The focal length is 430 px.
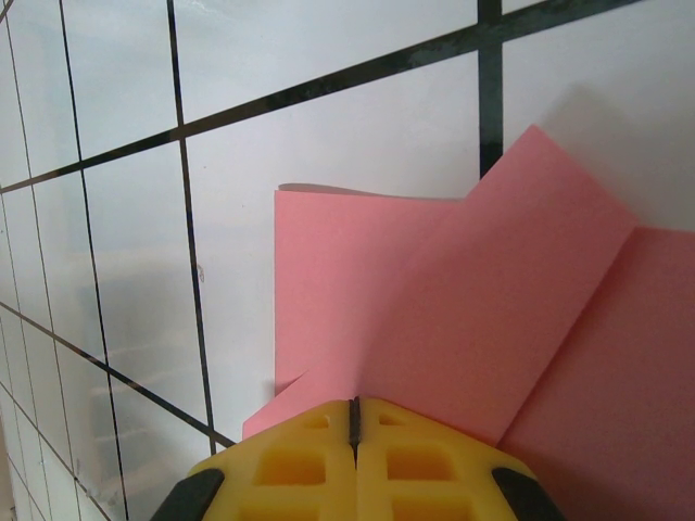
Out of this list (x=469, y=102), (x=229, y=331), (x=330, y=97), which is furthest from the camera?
(x=229, y=331)

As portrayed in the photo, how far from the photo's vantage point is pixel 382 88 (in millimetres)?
80

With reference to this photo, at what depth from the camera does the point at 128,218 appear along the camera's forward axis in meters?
0.170

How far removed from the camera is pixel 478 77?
0.222 ft

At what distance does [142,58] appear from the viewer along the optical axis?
0.144 m

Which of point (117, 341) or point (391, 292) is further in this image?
point (117, 341)

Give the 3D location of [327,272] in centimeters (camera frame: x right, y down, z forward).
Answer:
(-0.4, 0.2, 9.5)

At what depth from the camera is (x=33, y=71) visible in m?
0.231

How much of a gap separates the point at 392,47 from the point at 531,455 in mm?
75

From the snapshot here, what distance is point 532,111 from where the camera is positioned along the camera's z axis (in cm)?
6.3

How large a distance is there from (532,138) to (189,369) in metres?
0.133

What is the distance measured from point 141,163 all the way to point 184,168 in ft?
0.103

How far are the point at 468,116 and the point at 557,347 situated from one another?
0.039 metres

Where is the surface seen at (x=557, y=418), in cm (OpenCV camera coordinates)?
(3.3, 2.4, 6.6)

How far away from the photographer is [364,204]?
85mm

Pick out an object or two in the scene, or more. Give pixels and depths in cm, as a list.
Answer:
- paper [456,304]: 7.4 cm
- table [326,130]: 9.1 cm

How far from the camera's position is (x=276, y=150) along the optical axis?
10.3 cm

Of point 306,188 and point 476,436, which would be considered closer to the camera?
point 476,436
